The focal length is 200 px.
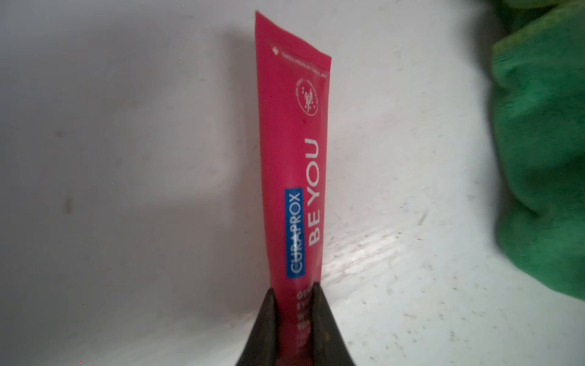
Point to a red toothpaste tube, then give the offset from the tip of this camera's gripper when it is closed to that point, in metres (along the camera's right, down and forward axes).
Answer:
[293,159], offset (0.001, -0.058, -0.016)

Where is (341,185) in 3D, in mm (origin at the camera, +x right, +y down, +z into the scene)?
(27, 3, 111)

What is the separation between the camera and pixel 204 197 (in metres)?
0.106

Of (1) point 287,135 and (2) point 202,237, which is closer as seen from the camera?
(1) point 287,135

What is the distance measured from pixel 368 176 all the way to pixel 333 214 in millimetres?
28

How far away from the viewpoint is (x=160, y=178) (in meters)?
0.103

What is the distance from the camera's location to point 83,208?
0.330ft

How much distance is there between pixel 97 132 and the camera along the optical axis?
100mm

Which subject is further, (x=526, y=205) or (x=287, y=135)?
(x=526, y=205)

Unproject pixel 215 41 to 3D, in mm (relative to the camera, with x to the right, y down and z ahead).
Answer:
(-39, -66, 104)

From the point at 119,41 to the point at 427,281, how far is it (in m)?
0.202

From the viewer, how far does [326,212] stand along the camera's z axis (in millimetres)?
111

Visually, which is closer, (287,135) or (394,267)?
(287,135)

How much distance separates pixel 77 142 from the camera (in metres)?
0.100

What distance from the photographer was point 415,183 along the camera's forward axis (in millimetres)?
114

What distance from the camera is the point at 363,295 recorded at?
114 mm

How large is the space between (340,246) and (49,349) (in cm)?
15.4

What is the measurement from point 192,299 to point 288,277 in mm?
62
